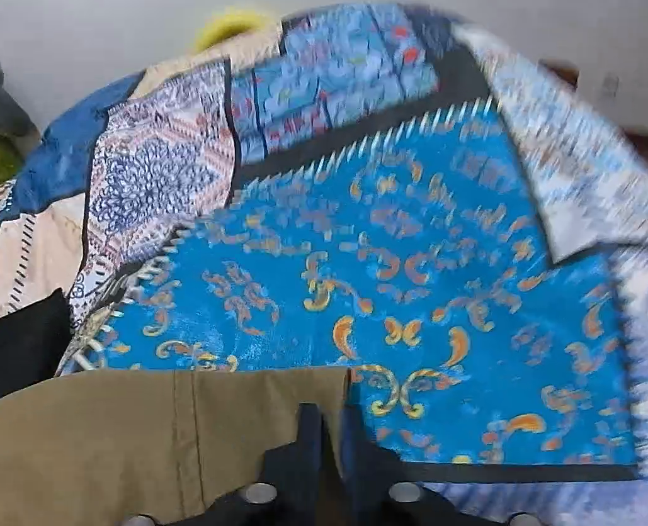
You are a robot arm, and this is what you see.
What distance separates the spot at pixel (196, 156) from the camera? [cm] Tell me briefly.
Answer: The spot at pixel (196, 156) sits 36.5cm from the camera.
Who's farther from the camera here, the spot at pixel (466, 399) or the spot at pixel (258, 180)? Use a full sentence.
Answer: Depth comparison of the spot at pixel (466, 399) and the spot at pixel (258, 180): the farther is the spot at pixel (258, 180).
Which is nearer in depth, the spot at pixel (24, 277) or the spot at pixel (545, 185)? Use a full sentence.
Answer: Looking at the spot at pixel (24, 277) and the spot at pixel (545, 185), what sits nearer the lens is the spot at pixel (545, 185).
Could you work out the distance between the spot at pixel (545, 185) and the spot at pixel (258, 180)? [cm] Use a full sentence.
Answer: From the spot at pixel (545, 185) to the spot at pixel (258, 180) it is 22.9cm.
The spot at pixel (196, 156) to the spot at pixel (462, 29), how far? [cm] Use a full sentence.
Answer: The distance of the spot at pixel (196, 156) from the spot at pixel (462, 29) is about 28.6cm.
